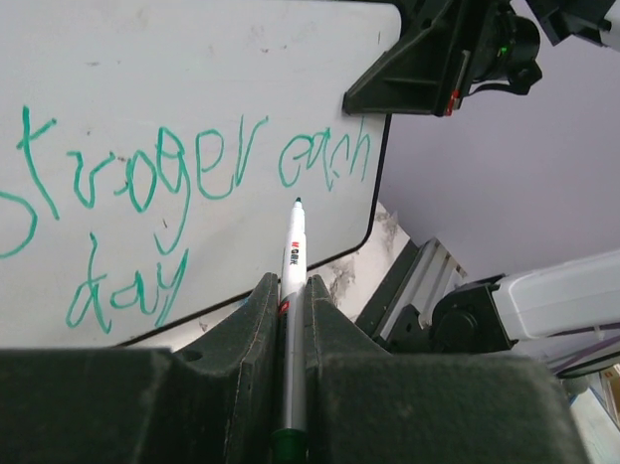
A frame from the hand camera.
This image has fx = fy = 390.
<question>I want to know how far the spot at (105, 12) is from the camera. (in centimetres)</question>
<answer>17.6 centimetres</answer>
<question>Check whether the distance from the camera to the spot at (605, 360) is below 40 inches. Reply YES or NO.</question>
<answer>YES</answer>
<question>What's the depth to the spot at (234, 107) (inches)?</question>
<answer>9.1 inches</answer>
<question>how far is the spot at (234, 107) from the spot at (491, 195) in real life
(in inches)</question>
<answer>20.6 inches</answer>
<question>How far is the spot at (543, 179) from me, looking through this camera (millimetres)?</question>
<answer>582 millimetres</answer>
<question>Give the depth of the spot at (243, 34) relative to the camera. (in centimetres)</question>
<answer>21.3 centimetres</answer>
